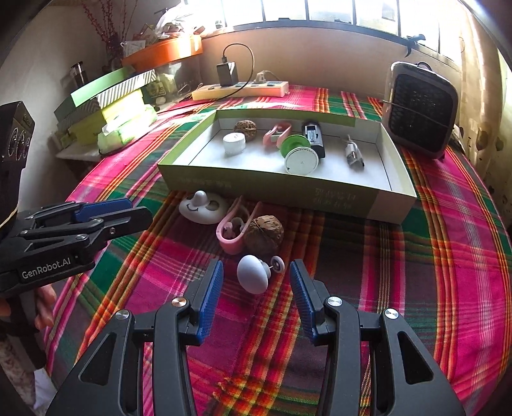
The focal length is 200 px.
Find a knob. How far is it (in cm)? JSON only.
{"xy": [253, 277], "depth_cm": 11.2}
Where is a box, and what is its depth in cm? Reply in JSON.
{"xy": [282, 189], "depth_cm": 15.7}
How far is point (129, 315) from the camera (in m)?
0.063
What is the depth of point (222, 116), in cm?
27.0
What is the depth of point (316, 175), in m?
0.195
